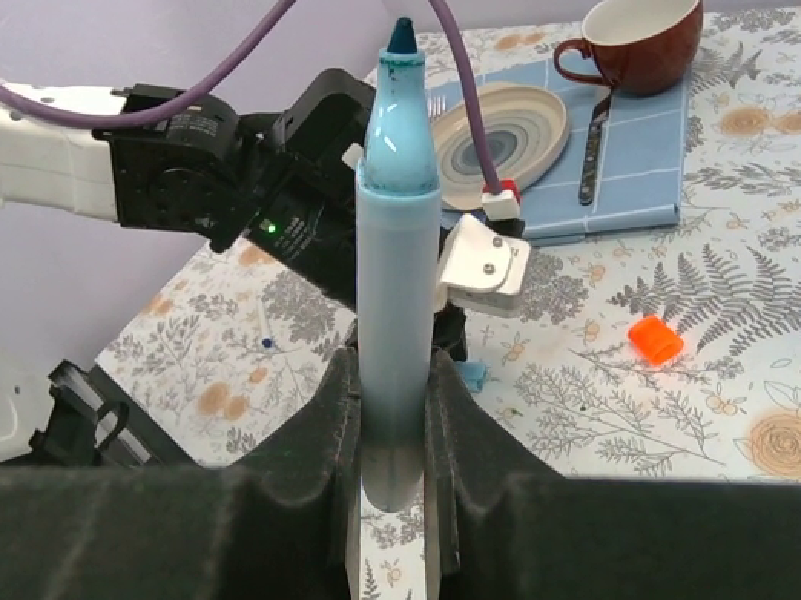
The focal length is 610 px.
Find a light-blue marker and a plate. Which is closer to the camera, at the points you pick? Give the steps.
Light-blue marker: pixel (398, 183), depth ≈ 9.5 cm
Plate: pixel (528, 121), depth ≈ 66.2 cm
Comparison: 9.5 < 66.2
Closer to the camera: light-blue marker
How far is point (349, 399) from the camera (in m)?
0.109
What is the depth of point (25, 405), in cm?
46.1
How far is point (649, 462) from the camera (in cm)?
38.4
